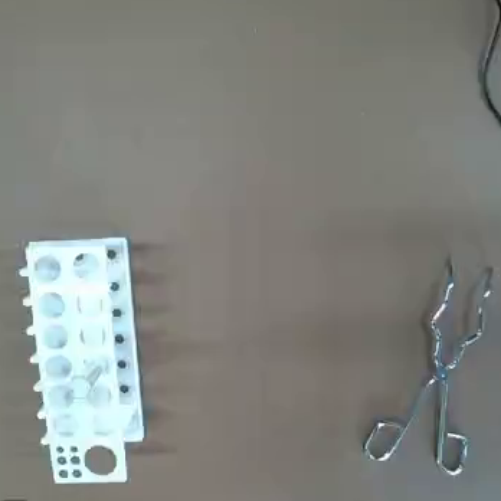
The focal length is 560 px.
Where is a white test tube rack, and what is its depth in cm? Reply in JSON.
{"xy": [82, 359], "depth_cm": 50.0}
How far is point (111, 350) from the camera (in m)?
0.504
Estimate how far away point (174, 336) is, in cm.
59.0
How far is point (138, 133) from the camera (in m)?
0.543
